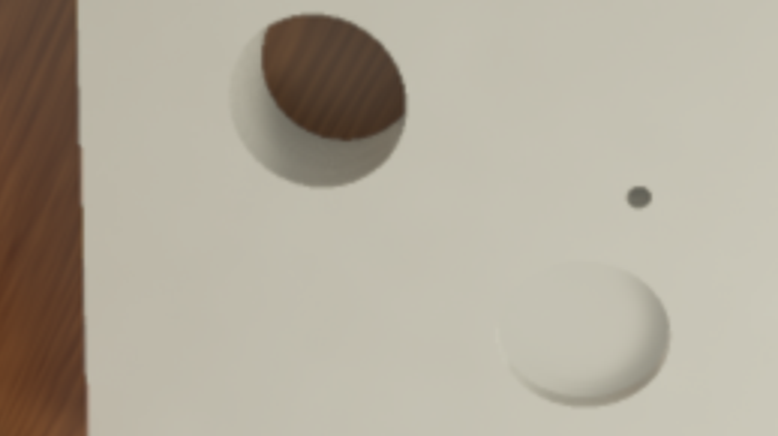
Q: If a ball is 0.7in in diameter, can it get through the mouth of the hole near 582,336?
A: Yes
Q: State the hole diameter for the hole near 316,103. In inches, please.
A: 1.3
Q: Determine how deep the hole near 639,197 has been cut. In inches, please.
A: 0.2
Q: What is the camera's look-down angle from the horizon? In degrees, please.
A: 65
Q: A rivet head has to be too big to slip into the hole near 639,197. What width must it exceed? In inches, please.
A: 0.2
